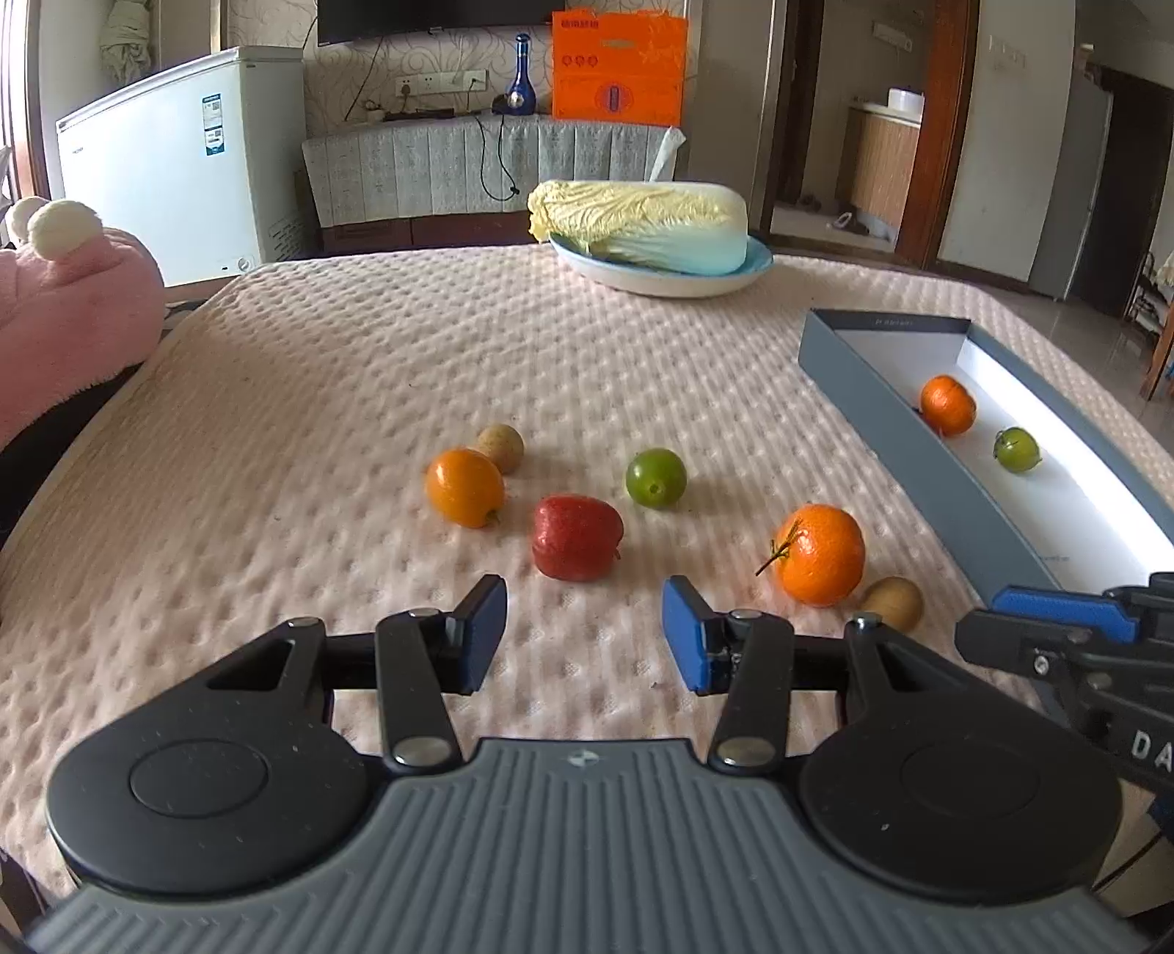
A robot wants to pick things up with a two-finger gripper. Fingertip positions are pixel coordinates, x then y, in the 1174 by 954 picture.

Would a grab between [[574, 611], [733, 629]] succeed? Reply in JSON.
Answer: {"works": false, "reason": "misses"}

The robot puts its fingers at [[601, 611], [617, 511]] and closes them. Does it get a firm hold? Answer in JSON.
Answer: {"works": true}

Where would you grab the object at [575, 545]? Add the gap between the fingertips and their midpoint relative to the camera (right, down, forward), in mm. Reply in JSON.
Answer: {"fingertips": [[505, 538], [650, 557]], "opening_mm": 58, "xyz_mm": [-4, 34, 213]}

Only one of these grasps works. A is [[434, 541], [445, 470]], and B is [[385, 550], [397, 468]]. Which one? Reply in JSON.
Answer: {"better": "A", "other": "misses"}

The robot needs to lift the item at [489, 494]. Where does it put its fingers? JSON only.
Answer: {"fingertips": [[398, 502], [529, 482]]}

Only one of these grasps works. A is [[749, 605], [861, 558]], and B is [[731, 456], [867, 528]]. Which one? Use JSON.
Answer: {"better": "A", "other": "misses"}

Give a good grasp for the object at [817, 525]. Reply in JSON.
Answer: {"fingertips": [[730, 533], [887, 616]]}

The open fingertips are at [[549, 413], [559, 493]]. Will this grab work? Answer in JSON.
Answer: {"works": false, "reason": "misses"}

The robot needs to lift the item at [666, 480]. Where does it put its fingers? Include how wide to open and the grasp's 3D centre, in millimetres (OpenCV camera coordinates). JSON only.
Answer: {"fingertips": [[591, 476], [718, 499]], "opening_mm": 59, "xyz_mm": [31, 12, 245]}

